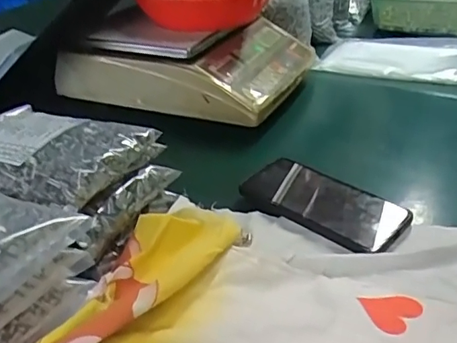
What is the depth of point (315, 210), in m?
0.508
